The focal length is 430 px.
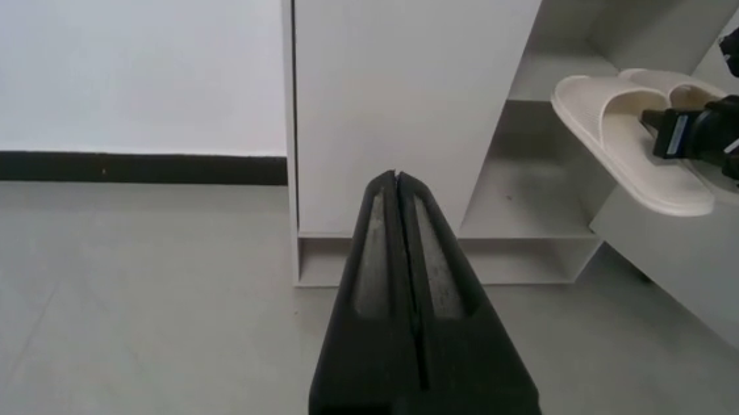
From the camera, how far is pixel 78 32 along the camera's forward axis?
1.918ft

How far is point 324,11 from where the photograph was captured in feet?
1.20

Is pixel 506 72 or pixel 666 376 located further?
pixel 666 376

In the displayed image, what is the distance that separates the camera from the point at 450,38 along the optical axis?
1.295ft

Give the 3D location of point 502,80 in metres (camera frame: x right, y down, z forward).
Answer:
(0.133, -0.128, 0.431)

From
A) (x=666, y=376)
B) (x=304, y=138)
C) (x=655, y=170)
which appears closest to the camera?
(x=655, y=170)

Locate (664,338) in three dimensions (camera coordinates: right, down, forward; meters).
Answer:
(0.455, 0.202, 0.667)

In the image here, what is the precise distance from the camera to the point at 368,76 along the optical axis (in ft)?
1.35

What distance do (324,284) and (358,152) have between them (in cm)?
25.3

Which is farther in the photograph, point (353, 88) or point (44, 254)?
point (44, 254)

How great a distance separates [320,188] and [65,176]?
0.52 meters

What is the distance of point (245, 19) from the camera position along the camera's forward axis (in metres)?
0.59

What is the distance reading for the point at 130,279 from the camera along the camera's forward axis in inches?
24.76

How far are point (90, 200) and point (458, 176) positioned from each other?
61.5 cm

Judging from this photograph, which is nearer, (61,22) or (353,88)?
(353,88)

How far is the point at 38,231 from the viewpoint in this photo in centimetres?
66.7

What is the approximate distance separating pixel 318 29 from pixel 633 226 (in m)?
0.46

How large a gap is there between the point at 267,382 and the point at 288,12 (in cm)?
44.2

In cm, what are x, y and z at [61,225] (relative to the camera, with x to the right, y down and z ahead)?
(-49.9, 2.9, 67.8)

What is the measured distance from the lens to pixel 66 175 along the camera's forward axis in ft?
2.37

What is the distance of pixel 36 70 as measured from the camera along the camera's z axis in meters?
0.61

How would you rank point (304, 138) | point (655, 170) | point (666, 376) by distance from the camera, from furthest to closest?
point (666, 376)
point (304, 138)
point (655, 170)

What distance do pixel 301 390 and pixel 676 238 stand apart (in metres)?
0.49
